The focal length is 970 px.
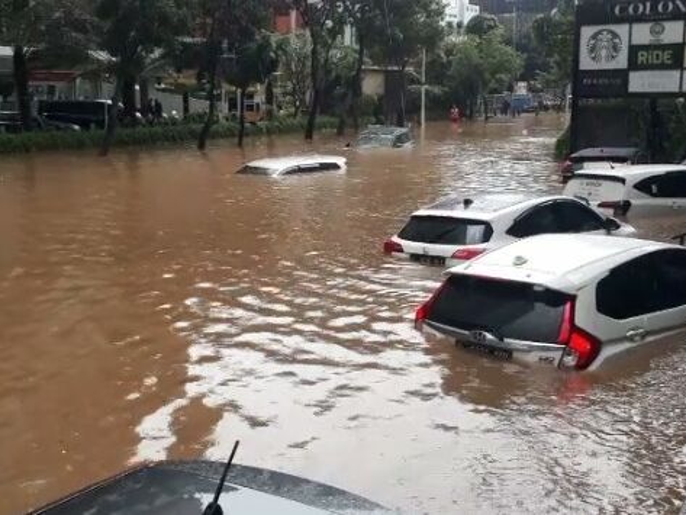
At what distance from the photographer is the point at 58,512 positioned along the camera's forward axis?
343cm

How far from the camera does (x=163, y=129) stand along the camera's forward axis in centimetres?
4368

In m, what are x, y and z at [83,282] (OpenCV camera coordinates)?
(-3.57, 0.34, 13.17)

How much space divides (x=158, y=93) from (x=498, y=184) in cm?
4040

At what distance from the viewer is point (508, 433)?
7.60 m

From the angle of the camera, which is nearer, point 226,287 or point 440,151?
point 226,287

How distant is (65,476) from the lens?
6764 mm

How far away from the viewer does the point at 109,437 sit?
7.52 meters

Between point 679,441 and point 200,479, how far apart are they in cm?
500

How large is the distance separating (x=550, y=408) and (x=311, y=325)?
3.56 metres

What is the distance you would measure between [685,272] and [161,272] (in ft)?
23.6

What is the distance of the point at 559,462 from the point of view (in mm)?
7021

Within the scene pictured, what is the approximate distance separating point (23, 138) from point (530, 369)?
106ft

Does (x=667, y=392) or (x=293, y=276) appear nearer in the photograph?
(x=667, y=392)

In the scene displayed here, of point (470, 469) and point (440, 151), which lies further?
point (440, 151)

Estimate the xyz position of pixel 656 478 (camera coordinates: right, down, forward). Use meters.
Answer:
(2.15, 1.52, 6.82)

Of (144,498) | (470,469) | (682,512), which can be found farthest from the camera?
(470,469)

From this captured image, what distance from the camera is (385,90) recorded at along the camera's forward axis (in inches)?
2840

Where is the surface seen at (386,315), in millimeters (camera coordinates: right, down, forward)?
(501, 672, 11302)

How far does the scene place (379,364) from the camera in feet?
30.8

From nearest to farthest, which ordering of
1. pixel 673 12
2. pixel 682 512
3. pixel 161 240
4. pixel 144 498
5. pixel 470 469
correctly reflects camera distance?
pixel 144 498 < pixel 682 512 < pixel 470 469 < pixel 161 240 < pixel 673 12

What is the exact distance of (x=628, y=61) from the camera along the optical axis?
91.6 ft

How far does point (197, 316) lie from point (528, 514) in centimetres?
587
